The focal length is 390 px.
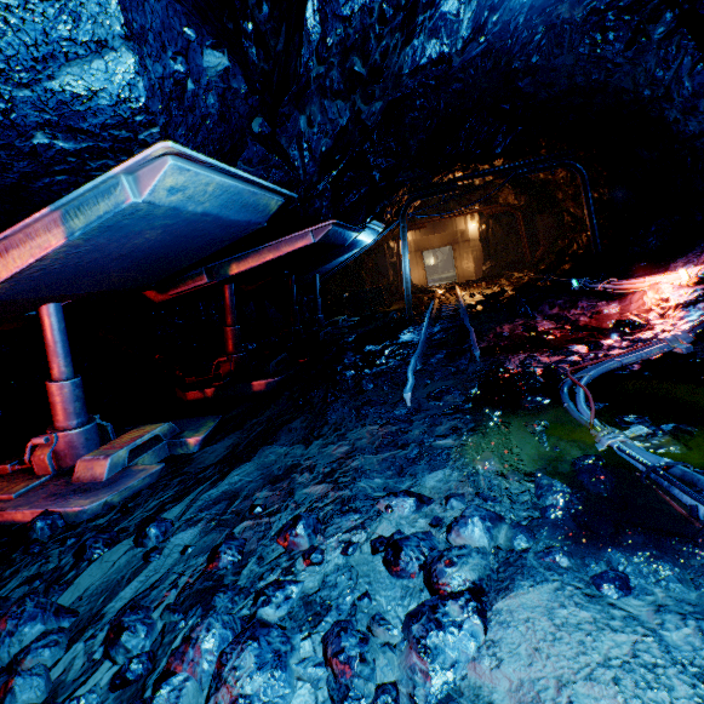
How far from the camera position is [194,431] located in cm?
399

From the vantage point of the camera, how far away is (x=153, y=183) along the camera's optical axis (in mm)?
2192

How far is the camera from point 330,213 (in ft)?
18.5

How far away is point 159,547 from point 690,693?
2541 mm

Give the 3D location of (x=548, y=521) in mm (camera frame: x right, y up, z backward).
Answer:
(1043, -896, -2046)

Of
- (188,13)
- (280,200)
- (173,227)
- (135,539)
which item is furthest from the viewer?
(280,200)

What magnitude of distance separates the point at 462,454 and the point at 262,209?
2638mm

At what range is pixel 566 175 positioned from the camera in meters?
11.7

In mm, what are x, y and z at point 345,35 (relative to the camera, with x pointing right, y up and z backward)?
(-48, 2709, -3261)

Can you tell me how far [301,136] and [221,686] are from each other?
4283 mm

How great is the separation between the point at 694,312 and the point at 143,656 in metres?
5.59

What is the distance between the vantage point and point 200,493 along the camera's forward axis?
2951 millimetres

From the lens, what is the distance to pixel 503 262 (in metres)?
21.5

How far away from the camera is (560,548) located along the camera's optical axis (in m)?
1.81

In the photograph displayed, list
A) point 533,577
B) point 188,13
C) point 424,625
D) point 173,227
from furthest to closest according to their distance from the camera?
point 173,227, point 188,13, point 533,577, point 424,625

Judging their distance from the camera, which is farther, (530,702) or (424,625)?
(424,625)

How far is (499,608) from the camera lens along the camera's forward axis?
1.57 m

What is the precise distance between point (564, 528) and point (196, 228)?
3151 millimetres

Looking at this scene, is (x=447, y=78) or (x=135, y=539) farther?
(x=447, y=78)

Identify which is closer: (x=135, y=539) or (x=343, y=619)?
(x=343, y=619)

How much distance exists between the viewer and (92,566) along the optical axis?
7.63ft

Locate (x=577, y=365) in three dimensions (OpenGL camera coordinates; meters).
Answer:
(2.62, -0.15, -4.43)

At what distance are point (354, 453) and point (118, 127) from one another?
263 cm
